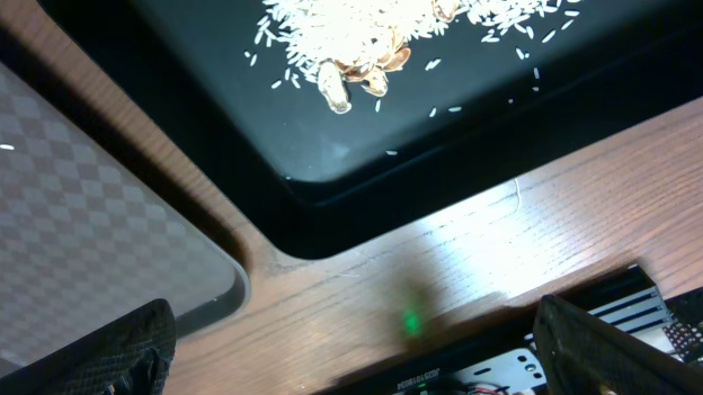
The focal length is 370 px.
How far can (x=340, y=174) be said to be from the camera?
225mm

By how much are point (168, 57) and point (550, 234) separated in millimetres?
262

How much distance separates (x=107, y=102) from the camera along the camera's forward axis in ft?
0.647

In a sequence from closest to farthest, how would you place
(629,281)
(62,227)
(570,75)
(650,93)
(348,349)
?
(650,93)
(570,75)
(62,227)
(629,281)
(348,349)

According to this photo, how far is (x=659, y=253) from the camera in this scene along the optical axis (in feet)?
0.892

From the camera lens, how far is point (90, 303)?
0.973 ft

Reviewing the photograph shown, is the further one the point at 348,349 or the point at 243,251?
the point at 348,349

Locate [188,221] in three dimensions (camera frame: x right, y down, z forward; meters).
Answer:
(-0.108, 0.016, 0.240)

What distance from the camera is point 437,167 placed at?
0.680 ft

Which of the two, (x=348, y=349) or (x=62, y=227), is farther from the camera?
(x=348, y=349)

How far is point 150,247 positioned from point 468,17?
0.250 m

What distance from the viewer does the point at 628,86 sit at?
175 mm

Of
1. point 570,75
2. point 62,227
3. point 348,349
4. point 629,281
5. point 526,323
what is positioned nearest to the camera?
point 570,75

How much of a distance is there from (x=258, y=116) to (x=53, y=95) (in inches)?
4.38

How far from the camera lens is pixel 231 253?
10.55 inches

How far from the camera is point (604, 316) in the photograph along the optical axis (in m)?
0.286

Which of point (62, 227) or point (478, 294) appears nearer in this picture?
point (62, 227)

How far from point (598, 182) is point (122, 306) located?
0.369 meters

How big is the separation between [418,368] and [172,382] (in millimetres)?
254

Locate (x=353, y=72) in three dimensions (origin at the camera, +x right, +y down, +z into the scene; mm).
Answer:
(1, -63, 184)

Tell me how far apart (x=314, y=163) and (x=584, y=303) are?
0.242 meters

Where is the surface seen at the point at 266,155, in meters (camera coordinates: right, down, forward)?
(-0.050, -0.025, 0.216)

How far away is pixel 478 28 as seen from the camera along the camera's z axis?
0.175 meters
